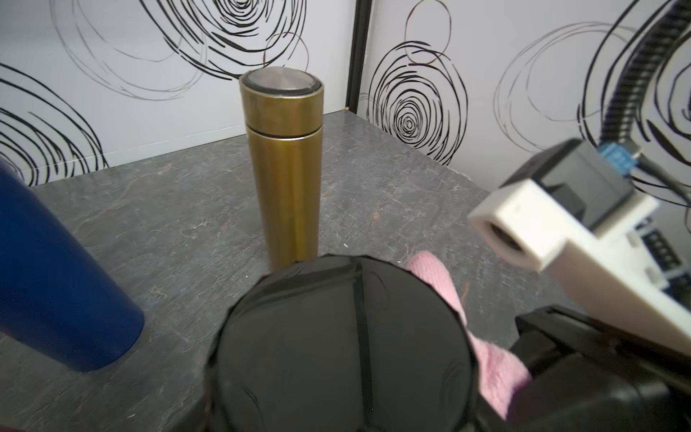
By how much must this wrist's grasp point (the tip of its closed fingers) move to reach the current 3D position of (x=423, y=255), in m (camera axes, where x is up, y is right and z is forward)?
(0.030, 0.049, 0.051)

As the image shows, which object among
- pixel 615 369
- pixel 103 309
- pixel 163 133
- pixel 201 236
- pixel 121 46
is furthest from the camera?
pixel 163 133

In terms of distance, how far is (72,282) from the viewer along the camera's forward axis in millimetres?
182

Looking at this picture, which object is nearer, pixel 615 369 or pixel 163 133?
pixel 615 369

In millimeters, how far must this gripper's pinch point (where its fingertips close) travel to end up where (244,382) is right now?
43

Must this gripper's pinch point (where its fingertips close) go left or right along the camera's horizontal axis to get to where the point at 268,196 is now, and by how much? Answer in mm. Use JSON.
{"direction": "left", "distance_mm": 70}

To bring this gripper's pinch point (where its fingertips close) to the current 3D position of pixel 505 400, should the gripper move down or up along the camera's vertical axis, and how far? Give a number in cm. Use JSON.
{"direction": "down", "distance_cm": 2.0}

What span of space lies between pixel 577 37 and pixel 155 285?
0.69m

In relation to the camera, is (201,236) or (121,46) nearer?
(201,236)

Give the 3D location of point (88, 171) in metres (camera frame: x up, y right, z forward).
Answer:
(0.082, -0.477, 0.451)

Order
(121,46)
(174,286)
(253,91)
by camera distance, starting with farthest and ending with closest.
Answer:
1. (121,46)
2. (174,286)
3. (253,91)

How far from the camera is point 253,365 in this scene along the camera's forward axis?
64mm

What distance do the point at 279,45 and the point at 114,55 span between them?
305mm

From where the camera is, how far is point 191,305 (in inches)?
11.07

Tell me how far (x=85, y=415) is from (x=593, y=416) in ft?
1.14

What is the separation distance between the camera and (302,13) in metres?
0.56

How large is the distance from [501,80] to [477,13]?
12.7 cm

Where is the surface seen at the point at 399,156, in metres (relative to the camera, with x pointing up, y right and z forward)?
(0.137, 0.133, 0.570)

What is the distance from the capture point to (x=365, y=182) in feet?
1.59

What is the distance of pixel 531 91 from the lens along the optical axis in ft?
1.45

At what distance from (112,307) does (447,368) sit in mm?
287

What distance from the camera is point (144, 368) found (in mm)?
235

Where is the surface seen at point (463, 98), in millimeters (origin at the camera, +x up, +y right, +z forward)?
(249, 267, 535)

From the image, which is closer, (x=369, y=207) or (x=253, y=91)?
(x=253, y=91)

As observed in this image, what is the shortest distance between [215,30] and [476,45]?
0.52 m

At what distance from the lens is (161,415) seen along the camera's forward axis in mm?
213

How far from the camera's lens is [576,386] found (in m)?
0.09
